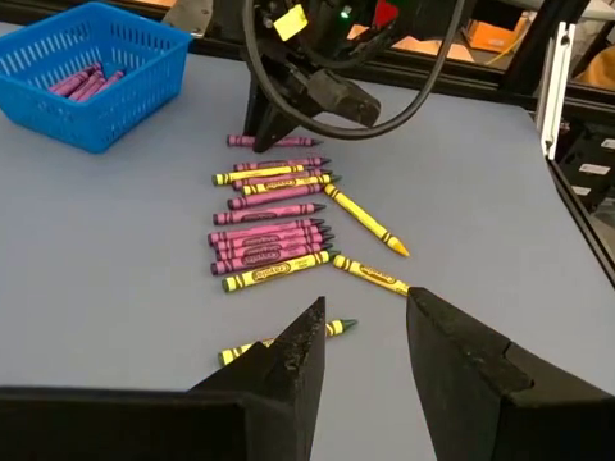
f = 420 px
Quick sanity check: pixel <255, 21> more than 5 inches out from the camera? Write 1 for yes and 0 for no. 1
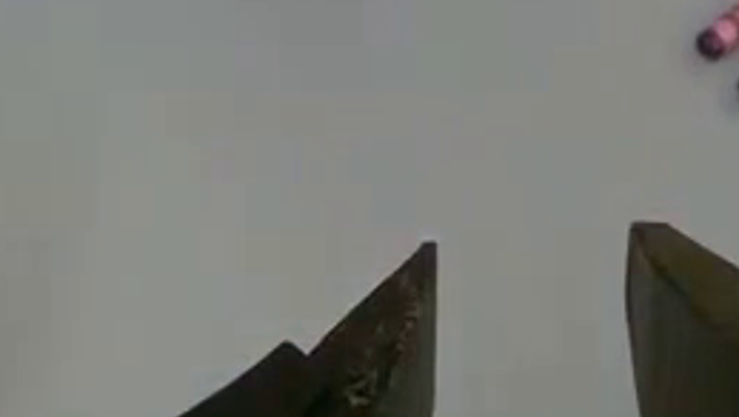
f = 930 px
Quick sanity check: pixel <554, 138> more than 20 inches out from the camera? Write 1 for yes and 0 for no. 0
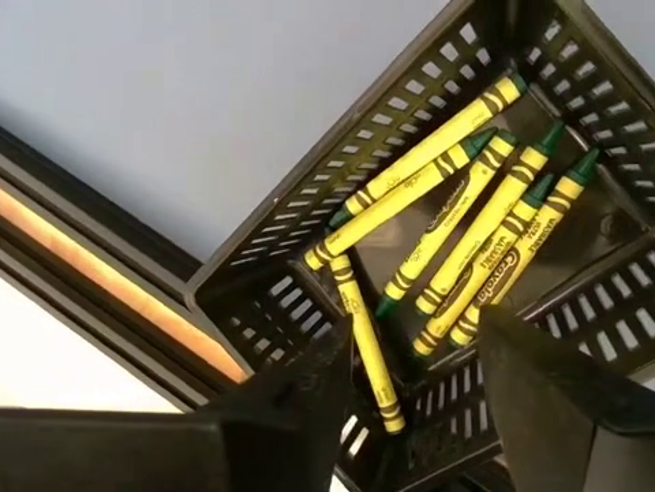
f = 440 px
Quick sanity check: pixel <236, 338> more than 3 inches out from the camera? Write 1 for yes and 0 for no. 1
